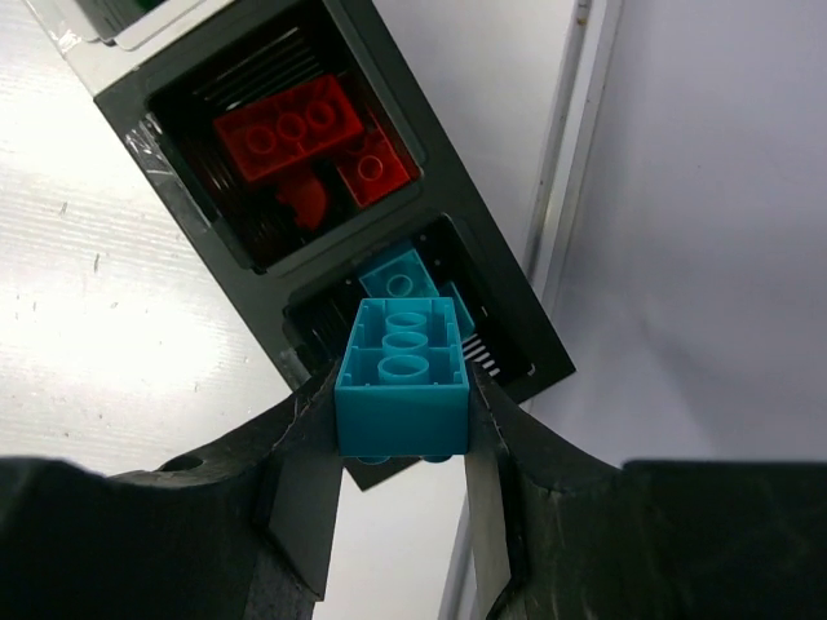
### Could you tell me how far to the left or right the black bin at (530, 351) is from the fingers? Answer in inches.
That's 1.9 in to the right.

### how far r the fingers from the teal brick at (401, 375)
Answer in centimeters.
My estimate: 2.6 cm.

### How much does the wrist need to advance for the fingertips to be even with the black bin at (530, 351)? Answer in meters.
It's 0.039 m.

